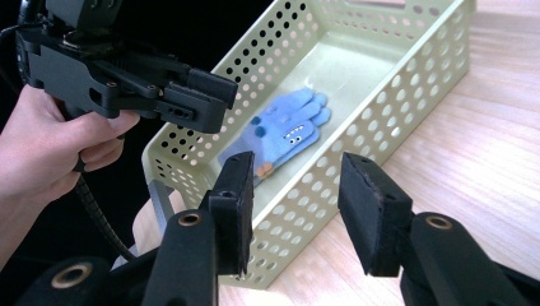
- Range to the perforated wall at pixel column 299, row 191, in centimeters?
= 19.3
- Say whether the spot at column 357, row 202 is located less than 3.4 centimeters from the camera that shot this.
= no
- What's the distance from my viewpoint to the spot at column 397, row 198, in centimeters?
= 6.9
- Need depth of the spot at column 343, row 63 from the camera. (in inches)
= 12.9
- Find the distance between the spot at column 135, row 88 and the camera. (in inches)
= 6.6
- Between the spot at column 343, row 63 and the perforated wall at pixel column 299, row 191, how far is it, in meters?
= 0.201
